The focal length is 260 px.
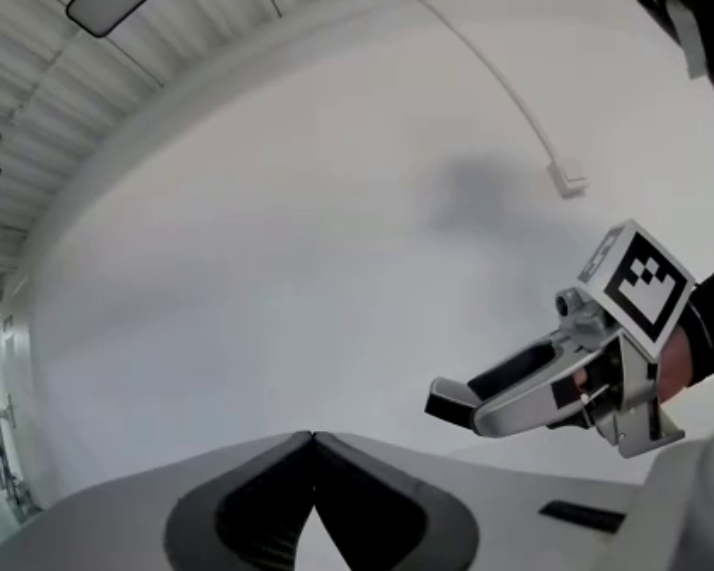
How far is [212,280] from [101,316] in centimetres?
71.1

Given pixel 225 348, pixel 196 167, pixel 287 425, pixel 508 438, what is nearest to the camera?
pixel 508 438

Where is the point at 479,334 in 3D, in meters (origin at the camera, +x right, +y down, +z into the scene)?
(0.292, 0.112, 0.587)

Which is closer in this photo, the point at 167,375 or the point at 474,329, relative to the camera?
the point at 474,329

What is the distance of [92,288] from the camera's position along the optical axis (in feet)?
2.789

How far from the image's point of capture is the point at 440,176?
25.83 inches

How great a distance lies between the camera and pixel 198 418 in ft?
2.201

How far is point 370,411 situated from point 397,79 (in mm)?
987

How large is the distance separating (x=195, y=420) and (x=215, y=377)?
0.616 ft

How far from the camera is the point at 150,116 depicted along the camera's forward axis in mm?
937

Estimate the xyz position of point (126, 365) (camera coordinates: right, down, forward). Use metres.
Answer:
(-0.916, 0.314, 0.753)

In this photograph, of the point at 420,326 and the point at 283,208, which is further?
the point at 283,208

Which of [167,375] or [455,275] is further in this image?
[167,375]

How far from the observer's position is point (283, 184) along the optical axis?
72.9cm

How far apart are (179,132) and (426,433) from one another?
1413 mm

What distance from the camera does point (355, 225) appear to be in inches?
26.57

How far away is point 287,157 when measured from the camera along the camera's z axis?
2.436ft

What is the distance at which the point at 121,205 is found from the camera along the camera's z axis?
877 millimetres

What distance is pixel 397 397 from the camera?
23.38 inches

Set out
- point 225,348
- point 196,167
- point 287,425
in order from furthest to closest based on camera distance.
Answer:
point 196,167, point 225,348, point 287,425

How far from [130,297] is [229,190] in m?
0.604

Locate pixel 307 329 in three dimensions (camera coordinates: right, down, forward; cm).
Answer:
(-12.9, 11.6, 65.6)

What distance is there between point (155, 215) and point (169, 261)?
0.233 metres
